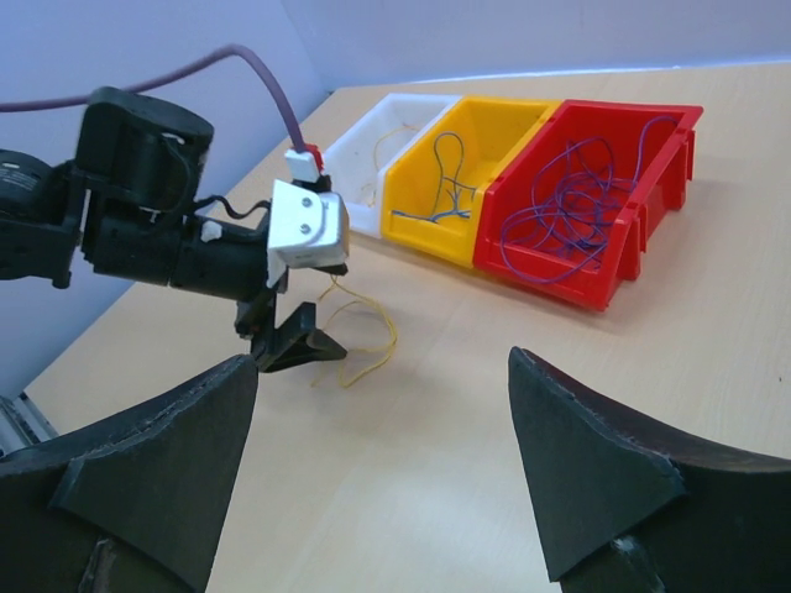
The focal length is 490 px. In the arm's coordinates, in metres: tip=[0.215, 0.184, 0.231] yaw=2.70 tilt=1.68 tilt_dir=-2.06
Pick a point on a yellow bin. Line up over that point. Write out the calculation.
Yellow bin: at (435, 185)
Where the gripper would land: (526, 577)
Gap right in the picture ≈ -0.013 m
Gap up in the picture ≈ 0.372 m
Picture right, in the arm's axes = (cos(yaw), sin(yaw)) = (cos(2.70), sin(2.70)) = (-0.904, 0.427)
Picture up, in the arm's axes = (-sin(yaw), cos(yaw)) = (-0.427, -0.904)
Move = gap right × picture right + gap up × picture up = -0.013 × (-0.904, 0.427) + 0.372 × (-0.427, -0.904) = (-0.147, -0.342) m
Goal = tip + move = (0.215, 0.184) + (-0.147, -0.342) = (0.068, -0.158) m
Distance to move = √((-0.147)² + (-0.342)²) = 0.372 m
Lined up before moving (within 0.02 m)? 0.372 ≥ 0.02, so no
